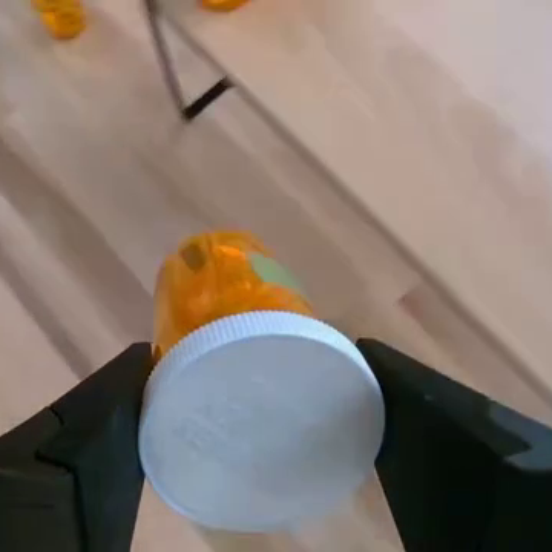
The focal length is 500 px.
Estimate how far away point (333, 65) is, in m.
0.256
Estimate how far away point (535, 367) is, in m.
0.224
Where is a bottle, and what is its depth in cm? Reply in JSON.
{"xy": [60, 29], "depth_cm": 43.4}
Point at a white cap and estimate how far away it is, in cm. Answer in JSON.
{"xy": [261, 436], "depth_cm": 8.6}
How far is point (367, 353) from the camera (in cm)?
9.8
